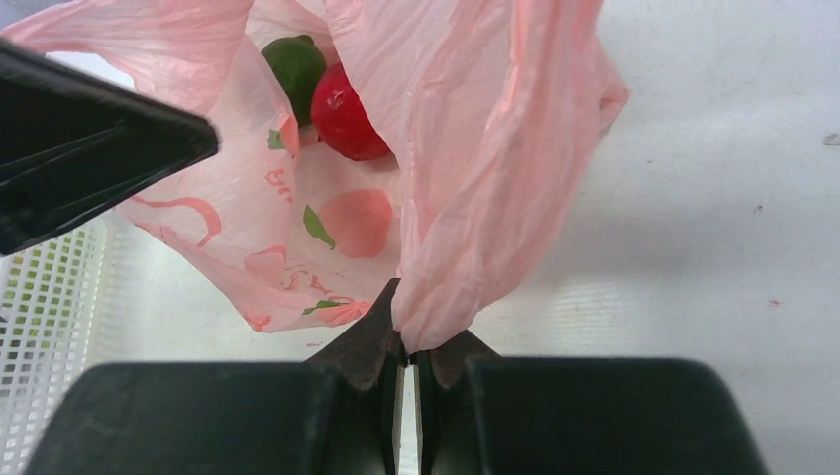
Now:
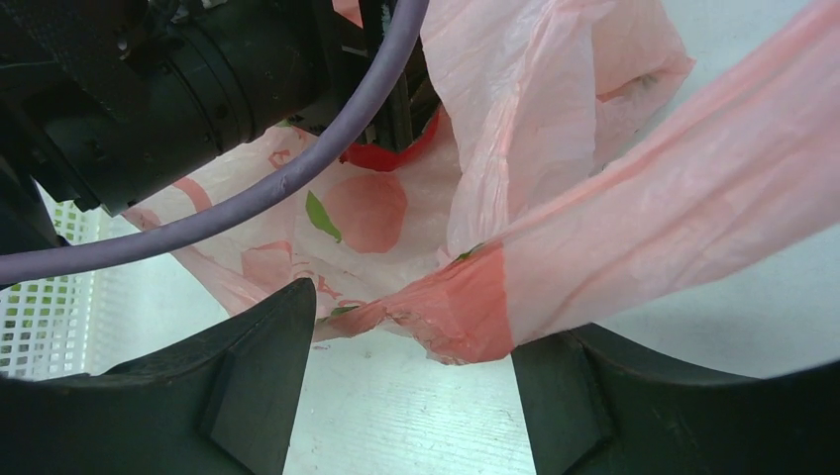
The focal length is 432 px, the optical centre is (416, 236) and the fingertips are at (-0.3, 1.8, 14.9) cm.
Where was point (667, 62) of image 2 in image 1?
[606, 94]
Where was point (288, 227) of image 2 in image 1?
[285, 235]
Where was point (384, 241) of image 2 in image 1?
[372, 248]
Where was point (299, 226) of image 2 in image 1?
[297, 235]
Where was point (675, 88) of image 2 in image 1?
[616, 111]
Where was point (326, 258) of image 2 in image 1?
[320, 262]
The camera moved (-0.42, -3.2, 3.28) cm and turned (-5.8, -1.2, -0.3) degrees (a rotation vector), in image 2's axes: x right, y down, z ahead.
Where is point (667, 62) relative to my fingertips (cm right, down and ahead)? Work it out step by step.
Same point in image 1: (606, 94)
Lens distortion: small
With the camera's turn undone = (606, 94) rotated by (5.8, 1.2, 0.3) degrees = (626, 43)
Disparity in x = 626 − 667 = -41 px
Pixels from centre = 626 − 416 = 210 px
Depth = (focal length × move right − pixels from centre × move ahead) ÷ disparity = (432 × (-0.42) − 210 × 3.28) ÷ (-41) = (-181.44 − 688.8) ÷ (-41) = -870.24 ÷ (-41) = 21.2 cm
Right of the camera ≈ 12.5 cm
Down from the camera ≈ -8.7 cm
From the fingertips = (right, down, depth) − fingertips = (12.5, -8.7, 21.2) − (-0.3, 1.8, 14.9) = (12.8, -10.5, 6.3) cm
Is that point where the fingertips would close? no
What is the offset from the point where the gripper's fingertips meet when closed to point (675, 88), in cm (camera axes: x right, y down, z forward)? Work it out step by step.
Same point in image 1: (616, 111)
Lens distortion: small
With the camera's turn undone = (616, 111) rotated by (5.8, 1.2, 0.3) degrees = (635, 62)
Disparity in x = 635 − 675 = -40 px
Pixels from centre = 635 − 416 = 219 px
Depth = (focal length × move right − pixels from centre × move ahead) ÷ disparity = (432 × (-0.42) − 219 × 3.28) ÷ (-40) = (-181.44 − 718.32) ÷ (-40) = -899.76 ÷ (-40) = 22.5 cm
Right of the camera ≈ 13.7 cm
Down from the camera ≈ -7.9 cm
From the fingertips = (right, down, depth) − fingertips = (13.7, -7.9, 22.5) − (-0.3, 1.8, 14.9) = (14.0, -9.7, 7.6) cm
Is that point where the fingertips would close? no
